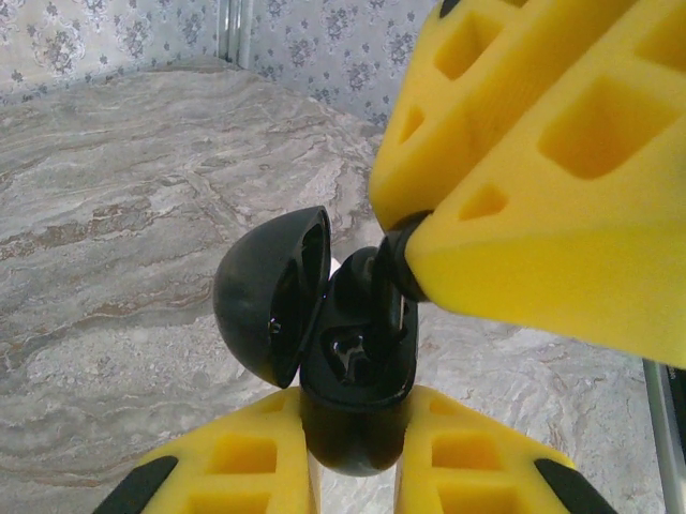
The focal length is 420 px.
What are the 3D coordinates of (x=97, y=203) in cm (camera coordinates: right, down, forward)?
(-22.0, -4.8, 37.6)

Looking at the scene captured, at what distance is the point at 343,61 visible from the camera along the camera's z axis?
2.196 feet

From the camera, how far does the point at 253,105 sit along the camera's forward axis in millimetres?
595

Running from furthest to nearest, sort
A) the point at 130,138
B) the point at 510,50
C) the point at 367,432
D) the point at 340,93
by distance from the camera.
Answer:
the point at 340,93 → the point at 130,138 → the point at 367,432 → the point at 510,50

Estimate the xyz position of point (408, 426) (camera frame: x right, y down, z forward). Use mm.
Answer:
(12, 30, 75)

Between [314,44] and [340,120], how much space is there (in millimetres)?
157

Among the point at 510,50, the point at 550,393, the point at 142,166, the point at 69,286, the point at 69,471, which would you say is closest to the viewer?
the point at 510,50

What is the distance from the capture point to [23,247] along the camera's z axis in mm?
322

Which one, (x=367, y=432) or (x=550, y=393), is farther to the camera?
(x=550, y=393)

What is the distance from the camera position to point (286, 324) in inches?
3.10

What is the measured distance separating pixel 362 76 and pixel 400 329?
66.2cm

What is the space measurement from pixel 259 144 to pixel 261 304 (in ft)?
1.57

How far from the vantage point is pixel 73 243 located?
336 millimetres

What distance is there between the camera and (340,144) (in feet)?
1.87

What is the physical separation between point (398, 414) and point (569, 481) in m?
0.03

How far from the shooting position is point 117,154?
43.7 centimetres

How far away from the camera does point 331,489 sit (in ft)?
0.81

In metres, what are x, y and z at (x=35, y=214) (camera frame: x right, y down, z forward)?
(-0.256, -0.036, 0.350)

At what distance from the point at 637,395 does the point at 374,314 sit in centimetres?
39.4

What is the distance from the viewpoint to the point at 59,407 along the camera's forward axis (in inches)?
9.61

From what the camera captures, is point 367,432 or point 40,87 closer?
point 367,432

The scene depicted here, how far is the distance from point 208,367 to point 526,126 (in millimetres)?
278

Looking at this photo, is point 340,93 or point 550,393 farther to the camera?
point 340,93
